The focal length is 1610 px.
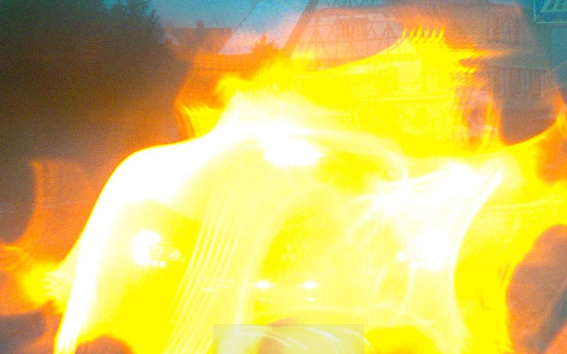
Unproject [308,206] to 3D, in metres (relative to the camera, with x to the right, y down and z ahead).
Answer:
(0.11, 0.13, 7.27)

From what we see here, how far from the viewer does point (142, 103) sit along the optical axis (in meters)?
35.1

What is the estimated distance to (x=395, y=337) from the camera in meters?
7.19

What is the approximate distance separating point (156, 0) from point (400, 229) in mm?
29328

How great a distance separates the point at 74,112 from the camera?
33686 mm

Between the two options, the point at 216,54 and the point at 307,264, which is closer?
the point at 307,264

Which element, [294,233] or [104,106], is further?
[104,106]

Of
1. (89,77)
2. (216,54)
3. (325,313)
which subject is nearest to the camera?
(325,313)

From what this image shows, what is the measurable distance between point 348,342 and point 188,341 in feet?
2.40

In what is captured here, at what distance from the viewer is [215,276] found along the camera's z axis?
727cm

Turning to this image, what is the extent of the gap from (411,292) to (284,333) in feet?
1.97

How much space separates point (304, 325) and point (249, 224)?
52 centimetres

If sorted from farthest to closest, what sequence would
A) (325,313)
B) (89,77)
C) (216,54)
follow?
(216,54) → (89,77) → (325,313)

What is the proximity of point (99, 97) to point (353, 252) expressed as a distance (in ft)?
88.6

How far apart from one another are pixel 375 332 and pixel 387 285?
22cm

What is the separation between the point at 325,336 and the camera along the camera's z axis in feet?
23.6

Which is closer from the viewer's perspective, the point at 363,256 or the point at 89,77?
the point at 363,256

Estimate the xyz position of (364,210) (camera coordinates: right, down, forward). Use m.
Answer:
(0.37, 0.15, 7.31)

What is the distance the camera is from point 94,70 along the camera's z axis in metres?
33.9

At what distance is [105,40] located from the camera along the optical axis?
34.5m

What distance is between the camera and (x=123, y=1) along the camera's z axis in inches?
1416

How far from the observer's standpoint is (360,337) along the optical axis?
7179 mm

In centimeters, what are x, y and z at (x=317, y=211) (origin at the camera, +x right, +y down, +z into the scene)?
(16, 16, 725)
